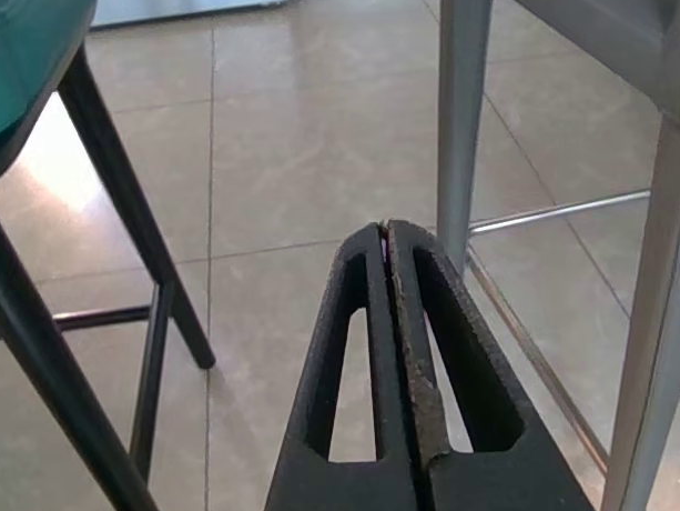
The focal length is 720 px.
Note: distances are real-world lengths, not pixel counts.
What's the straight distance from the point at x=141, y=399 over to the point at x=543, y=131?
1.021 meters
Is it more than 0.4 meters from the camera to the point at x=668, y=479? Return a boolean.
true
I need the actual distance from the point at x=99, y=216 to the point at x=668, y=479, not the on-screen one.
1.039 meters
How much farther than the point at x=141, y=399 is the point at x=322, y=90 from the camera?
0.926 meters
